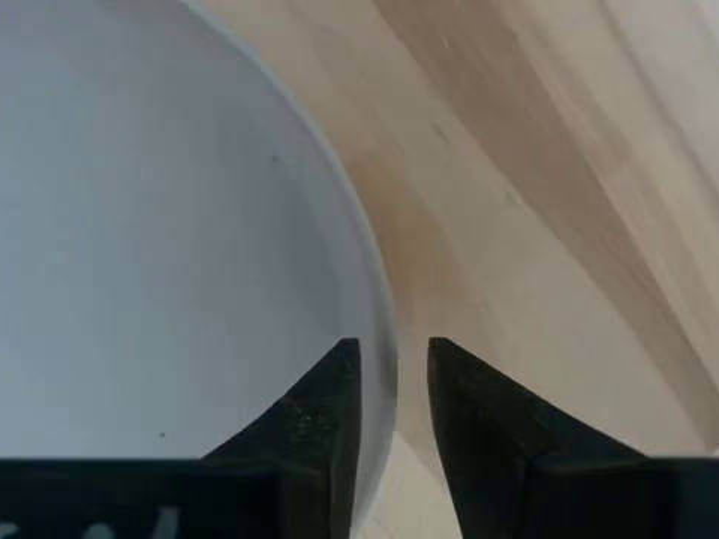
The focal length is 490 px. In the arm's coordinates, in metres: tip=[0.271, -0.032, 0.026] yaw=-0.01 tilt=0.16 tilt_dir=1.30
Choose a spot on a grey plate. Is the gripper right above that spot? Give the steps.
Grey plate: pixel (128, 259)
Where the gripper would land: (386, 311)
Gap right in the picture: about -0.072 m
Gap up in the picture: about 0.016 m
Picture right, in the arm's axes = (cos(yaw), sin(yaw)) = (cos(-0.01), sin(-0.01)) = (1.000, -0.010)
Picture up, in the arm's axes = (-sin(yaw), cos(yaw)) = (0.010, 1.000)
Move = gap right * picture right + gap up * picture up = -0.072 * (1.000, -0.010) + 0.016 * (0.010, 1.000) = (-0.072, 0.017) m
Goal = tip + move = (0.271, -0.032) + (-0.072, 0.017) = (0.199, -0.015) m
Length of the move = sqrt((-0.072)^2 + 0.017^2) = 0.074 m
Lined up (within 0.02 m)? 0.074 >= 0.02, so no
